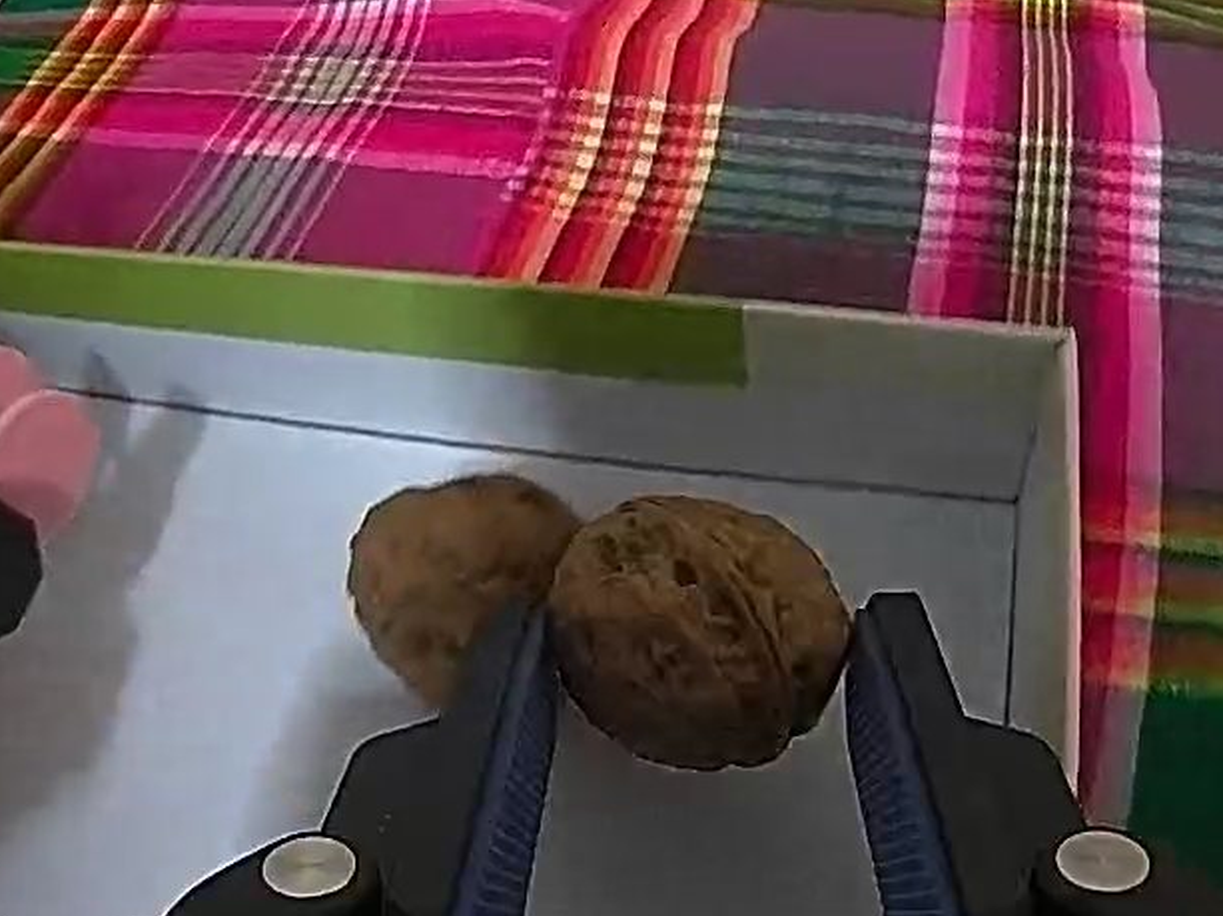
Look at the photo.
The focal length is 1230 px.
A gripper closing on the walnut at (701, 627) needs an opening of about 1.1 inches.
When the pink clip at (24, 438) and the walnut at (701, 627) are compared by distance to the camera, the closer is the walnut.
